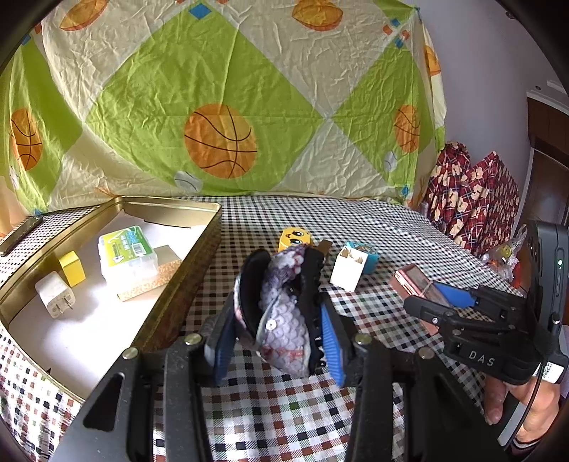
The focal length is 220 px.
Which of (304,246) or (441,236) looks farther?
(441,236)

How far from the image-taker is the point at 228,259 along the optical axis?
27.1 cm

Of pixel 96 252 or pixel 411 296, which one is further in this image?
pixel 96 252

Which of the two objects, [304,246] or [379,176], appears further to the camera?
[379,176]

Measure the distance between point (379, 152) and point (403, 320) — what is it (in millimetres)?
495

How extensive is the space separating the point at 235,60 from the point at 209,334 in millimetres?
461

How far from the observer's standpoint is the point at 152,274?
0.170m

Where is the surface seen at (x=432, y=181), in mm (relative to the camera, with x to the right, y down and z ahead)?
(603, -239, 667)

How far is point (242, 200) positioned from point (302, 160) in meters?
0.165

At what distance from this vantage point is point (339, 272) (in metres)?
0.235

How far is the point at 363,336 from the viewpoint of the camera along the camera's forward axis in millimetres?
78

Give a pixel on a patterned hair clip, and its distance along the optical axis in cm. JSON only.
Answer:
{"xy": [285, 313], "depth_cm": 9.5}

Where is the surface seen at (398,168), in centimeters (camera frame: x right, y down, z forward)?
(37.4, -23.1, 57.3)

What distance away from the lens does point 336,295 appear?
0.764 feet

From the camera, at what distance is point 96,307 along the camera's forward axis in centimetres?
15.0

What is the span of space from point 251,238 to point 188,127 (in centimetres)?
25.6

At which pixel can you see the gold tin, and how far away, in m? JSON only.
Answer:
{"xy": [171, 210], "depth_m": 0.302}

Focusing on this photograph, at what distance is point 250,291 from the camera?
102 mm

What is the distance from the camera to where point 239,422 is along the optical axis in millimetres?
102
